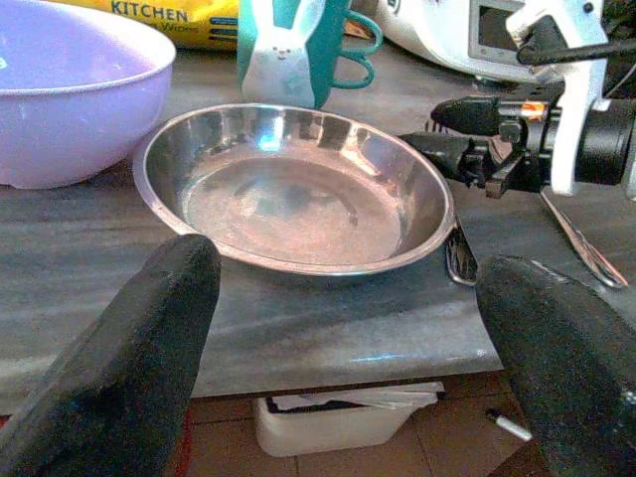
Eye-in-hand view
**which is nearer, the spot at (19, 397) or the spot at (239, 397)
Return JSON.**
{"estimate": "spot at (19, 397)"}

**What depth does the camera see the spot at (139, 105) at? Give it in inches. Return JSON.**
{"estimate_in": 7}

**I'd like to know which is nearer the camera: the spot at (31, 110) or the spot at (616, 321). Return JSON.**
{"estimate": "spot at (616, 321)"}

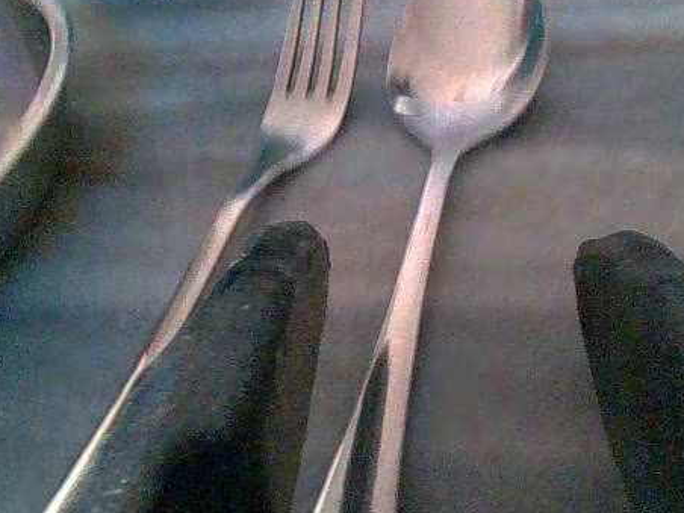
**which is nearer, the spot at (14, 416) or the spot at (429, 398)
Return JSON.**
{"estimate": "spot at (429, 398)"}

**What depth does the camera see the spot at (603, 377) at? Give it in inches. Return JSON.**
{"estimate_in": 4}

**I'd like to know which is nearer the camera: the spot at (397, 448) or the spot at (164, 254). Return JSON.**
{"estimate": "spot at (397, 448)"}

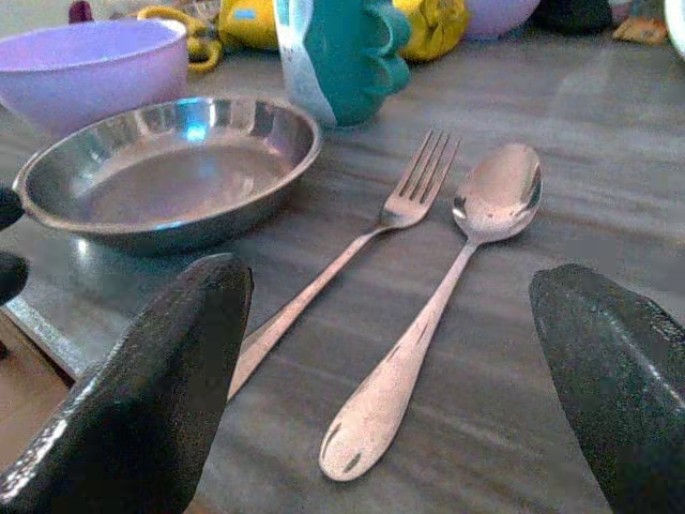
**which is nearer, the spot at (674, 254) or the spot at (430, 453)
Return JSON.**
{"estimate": "spot at (430, 453)"}

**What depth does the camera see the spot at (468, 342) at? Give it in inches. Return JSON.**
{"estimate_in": 6}

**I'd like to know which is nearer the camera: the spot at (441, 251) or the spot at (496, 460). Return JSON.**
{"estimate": "spot at (496, 460)"}

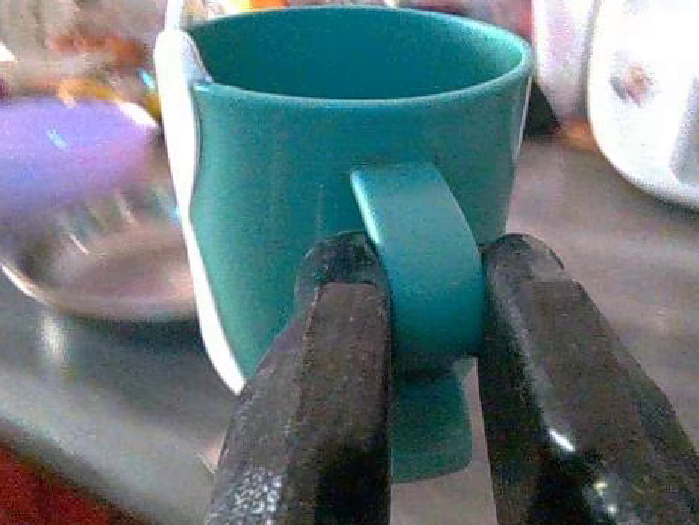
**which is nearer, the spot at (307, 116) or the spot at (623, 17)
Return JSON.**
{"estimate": "spot at (307, 116)"}

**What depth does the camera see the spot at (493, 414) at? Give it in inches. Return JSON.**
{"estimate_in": 3}

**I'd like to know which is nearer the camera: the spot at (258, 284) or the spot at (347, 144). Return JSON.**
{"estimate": "spot at (347, 144)"}

